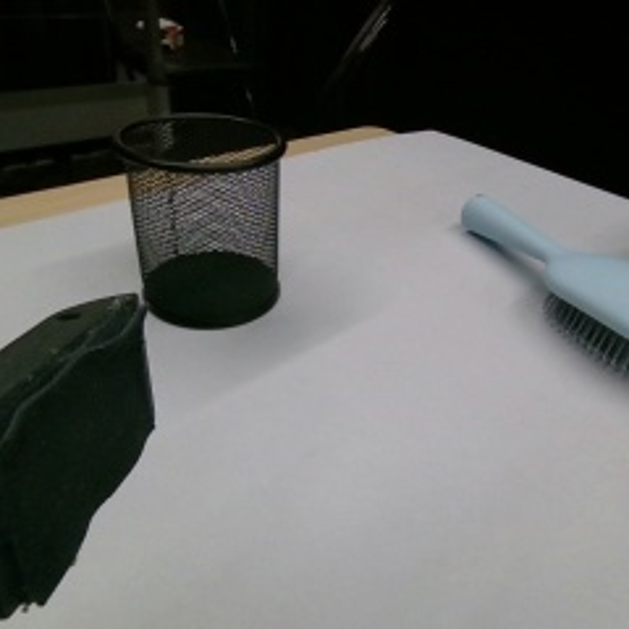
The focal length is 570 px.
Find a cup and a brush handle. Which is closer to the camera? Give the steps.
Cup: at (197, 197), depth ~ 28.3 cm
Brush handle: at (491, 218), depth ~ 44.1 cm
Compare the depths: 28.3 < 44.1
Answer: cup
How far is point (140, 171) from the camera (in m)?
0.278
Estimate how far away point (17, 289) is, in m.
0.339
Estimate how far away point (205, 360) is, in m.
0.307
